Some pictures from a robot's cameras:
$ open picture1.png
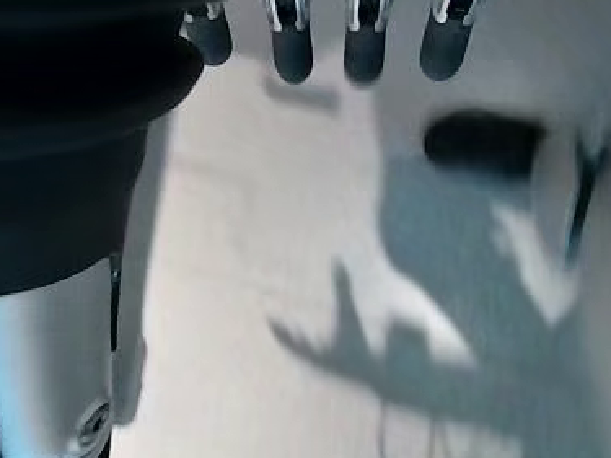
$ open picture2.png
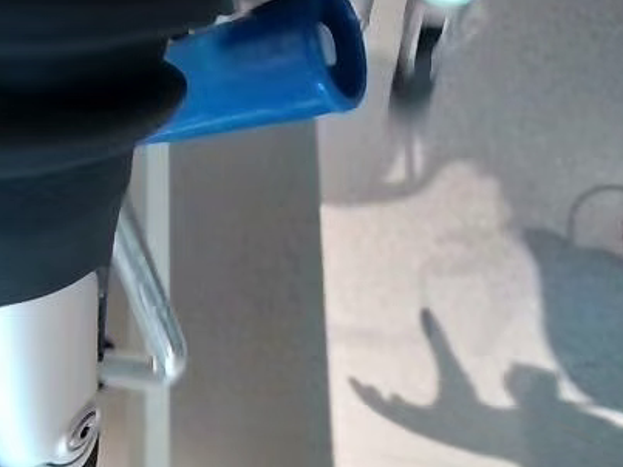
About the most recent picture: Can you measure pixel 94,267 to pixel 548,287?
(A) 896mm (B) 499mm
(B)
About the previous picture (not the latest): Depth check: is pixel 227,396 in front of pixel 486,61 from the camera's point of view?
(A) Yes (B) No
(B)
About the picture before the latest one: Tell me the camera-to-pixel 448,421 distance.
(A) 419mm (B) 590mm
(B)
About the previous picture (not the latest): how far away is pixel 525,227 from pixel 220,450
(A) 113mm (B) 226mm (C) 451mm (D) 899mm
(C)
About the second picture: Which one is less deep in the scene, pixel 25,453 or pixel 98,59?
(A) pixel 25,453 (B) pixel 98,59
(B)
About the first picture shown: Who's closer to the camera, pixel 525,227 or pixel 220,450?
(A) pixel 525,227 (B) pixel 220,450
(A)
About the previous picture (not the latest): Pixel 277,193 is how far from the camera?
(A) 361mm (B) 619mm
(B)
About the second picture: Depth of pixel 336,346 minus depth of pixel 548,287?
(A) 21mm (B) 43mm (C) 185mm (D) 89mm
(D)
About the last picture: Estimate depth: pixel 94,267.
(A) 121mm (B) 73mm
(A)
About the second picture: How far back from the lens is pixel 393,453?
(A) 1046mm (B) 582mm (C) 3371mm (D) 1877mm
(B)
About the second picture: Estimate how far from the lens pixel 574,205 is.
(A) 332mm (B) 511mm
(B)
